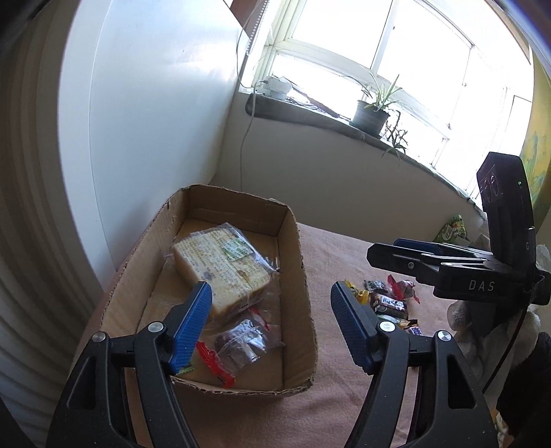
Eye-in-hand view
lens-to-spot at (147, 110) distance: 19.4 cm
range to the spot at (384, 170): 73.3 cm
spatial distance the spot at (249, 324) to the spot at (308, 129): 66.3 cm
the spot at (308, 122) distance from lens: 65.4 cm
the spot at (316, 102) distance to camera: 97.4 cm
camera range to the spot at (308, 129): 66.8 cm
